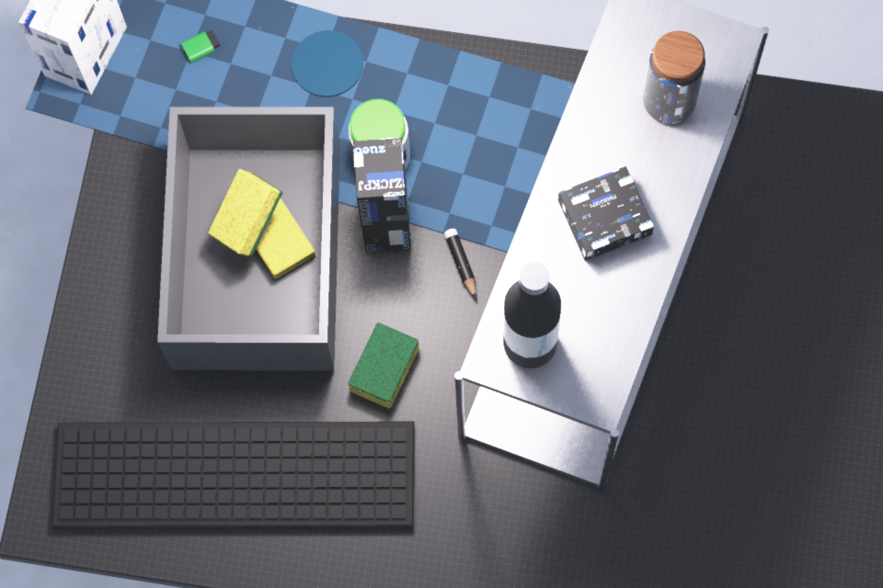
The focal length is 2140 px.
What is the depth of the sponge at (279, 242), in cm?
270.5
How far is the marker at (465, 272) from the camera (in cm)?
269.7
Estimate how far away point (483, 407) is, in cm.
259.5
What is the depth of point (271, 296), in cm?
265.2
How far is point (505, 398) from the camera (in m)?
2.60
